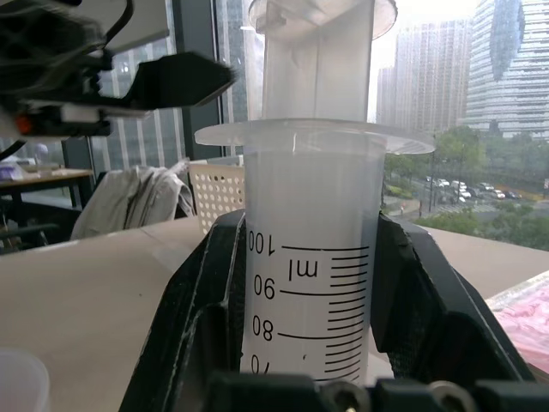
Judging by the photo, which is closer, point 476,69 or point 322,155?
point 322,155

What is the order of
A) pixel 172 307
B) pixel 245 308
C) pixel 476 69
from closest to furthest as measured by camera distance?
1. pixel 172 307
2. pixel 245 308
3. pixel 476 69

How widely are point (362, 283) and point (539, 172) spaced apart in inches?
29.29

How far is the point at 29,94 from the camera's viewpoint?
0.154 m

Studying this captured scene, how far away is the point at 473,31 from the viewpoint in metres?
0.711

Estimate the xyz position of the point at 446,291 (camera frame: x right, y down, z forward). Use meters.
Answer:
(0.032, 0.016, 0.062)

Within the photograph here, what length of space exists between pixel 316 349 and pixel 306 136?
51 millimetres

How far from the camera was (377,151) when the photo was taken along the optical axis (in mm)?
81

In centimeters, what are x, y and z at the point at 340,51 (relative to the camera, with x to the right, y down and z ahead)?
(1.7, -3.7, 8.0)

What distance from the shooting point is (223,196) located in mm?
472

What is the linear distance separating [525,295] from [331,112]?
30.6 centimetres

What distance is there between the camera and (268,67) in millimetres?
88

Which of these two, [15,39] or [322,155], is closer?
[322,155]

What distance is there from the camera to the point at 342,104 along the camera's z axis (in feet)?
0.271

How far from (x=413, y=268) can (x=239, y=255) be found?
3.8 cm

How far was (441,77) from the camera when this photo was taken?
0.776 meters

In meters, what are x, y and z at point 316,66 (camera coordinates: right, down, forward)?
(0.011, -0.034, 0.081)

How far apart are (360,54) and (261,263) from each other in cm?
5.6

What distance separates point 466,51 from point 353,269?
2.765 ft

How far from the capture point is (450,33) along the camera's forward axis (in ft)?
2.449

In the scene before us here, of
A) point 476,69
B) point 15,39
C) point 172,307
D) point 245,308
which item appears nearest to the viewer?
point 172,307

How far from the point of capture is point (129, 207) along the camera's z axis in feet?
3.262

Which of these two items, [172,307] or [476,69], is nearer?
[172,307]
